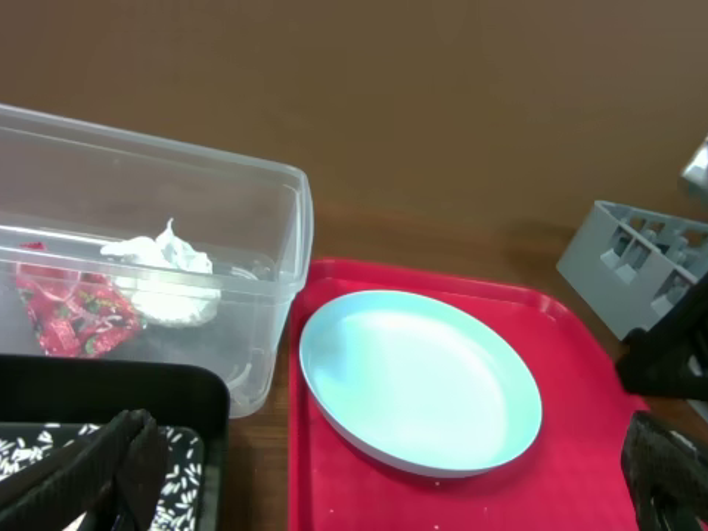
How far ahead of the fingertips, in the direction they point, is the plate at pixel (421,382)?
0.222 metres ahead.
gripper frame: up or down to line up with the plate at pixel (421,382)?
It's down.
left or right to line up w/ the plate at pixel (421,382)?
Confirmed: right.
